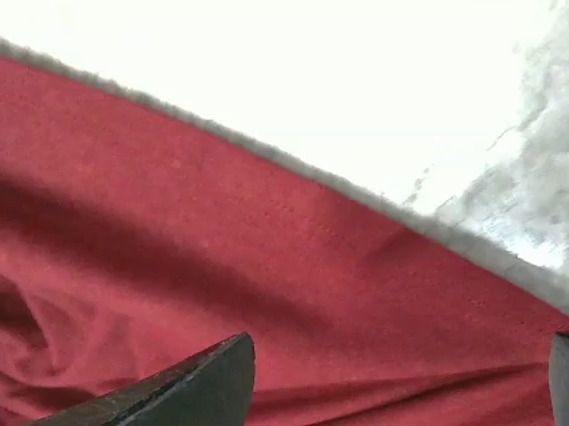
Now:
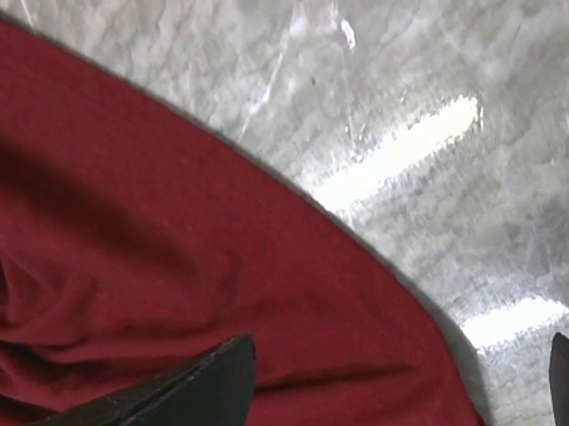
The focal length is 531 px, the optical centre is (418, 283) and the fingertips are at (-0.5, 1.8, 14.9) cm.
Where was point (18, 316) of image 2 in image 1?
[60, 359]
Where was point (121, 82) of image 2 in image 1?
[86, 86]
